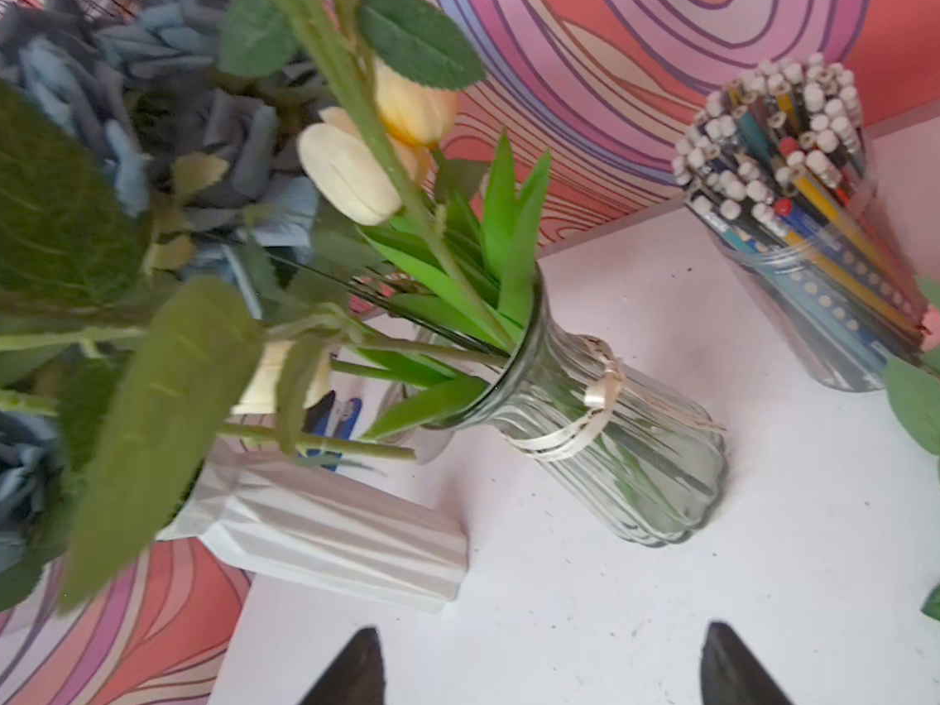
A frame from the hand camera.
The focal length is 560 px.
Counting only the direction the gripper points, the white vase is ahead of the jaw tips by two hundred forty-five millimetres.
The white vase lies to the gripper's left.
